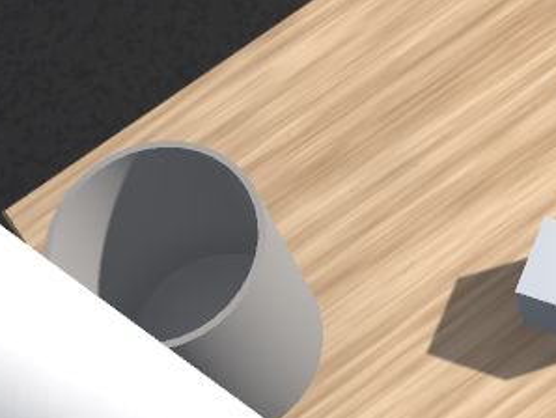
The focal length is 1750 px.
Input: What's the z-distance of the mug at pixel (189,264) from the camera (centimetres)?
Output: I'd estimate 79.6 centimeters.
Input: Compute the depth of pixel (543,131) in camera coordinates. (in centimetres)
Output: Around 78.9 centimeters.
Input: camera distance: pixel (411,387) less than pixel (51,103)?
Output: yes
Input: Going by depth from the camera, is pixel (144,377) the nearer one relative to pixel (159,131)?
Output: yes
Input: Need depth of pixel (547,413) from the camera. (in centimetres)
Output: Maybe 73.4 centimeters.
Input: Please report the distance between the lens and pixel (389,69). (in centimetres)
Output: Maybe 82.0 centimeters.
